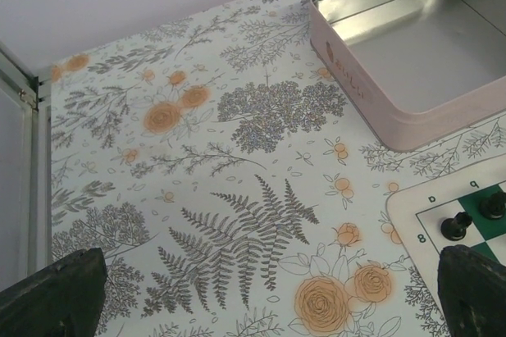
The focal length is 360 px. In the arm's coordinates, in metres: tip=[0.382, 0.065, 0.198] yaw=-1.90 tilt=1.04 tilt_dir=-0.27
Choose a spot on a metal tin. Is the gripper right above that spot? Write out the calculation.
Metal tin: at (448, 51)
Where the gripper would land: (302, 336)
Offset right in the picture ~ 0.173 m
Offset up in the picture ~ 0.262 m
Picture right, in the arm's axes = (cos(yaw), sin(yaw)) = (cos(-1.90), sin(-1.90)) = (-0.323, -0.946)
Picture up, in the arm's axes = (-sin(yaw), cos(yaw)) = (0.946, -0.323)
Move = offset right * picture right + offset up * picture up = 0.173 * (-0.323, -0.946) + 0.262 * (0.946, -0.323) = (0.192, -0.248) m
Target = tip + move = (0.382, 0.065) + (0.192, -0.248) = (0.574, -0.183) m
Length of the move = sqrt(0.192**2 + (-0.248)**2) = 0.314 m
Lined up (within 0.02 m)? 0.314 >= 0.02, so no
